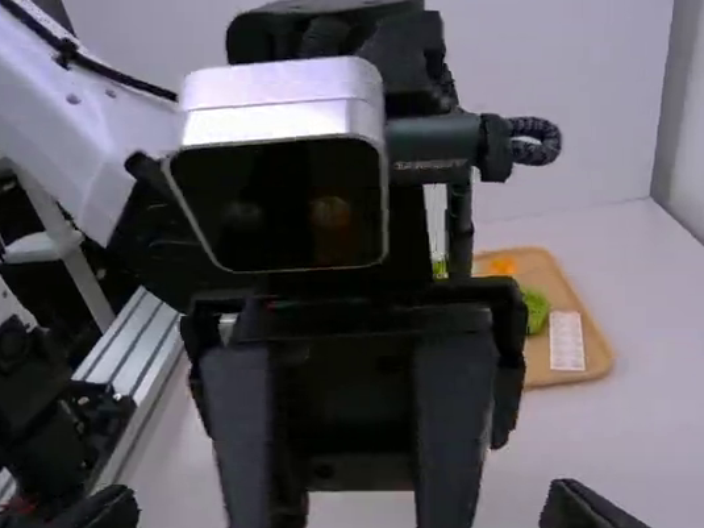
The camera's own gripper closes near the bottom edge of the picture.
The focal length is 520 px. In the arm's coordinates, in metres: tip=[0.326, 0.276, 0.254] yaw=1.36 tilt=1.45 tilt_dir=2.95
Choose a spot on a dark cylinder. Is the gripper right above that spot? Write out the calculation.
Dark cylinder: at (429, 144)
Going straight down, the gripper lands: below the image
Gap right in the image ~ 0.028 m
Gap up in the image ~ 0.054 m
Image right, in the arm's axes = (cos(yaw), sin(yaw)) = (cos(1.36), sin(1.36)) = (0.209, 0.978)
Image up, in the arm's axes = (-sin(yaw), cos(yaw)) = (-0.978, 0.209)
Move = gap right * image right + gap up * image up = 0.028 * (0.209, 0.978) + 0.054 * (-0.978, 0.209) = (-0.047, 0.039) m
Target = tip + move = (0.326, 0.276) + (-0.047, 0.039) = (0.279, 0.315) m
Length of the move = sqrt((-0.047)**2 + 0.039**2) = 0.061 m
Lined up (within 0.02 m)? 0.061 >= 0.02, so no
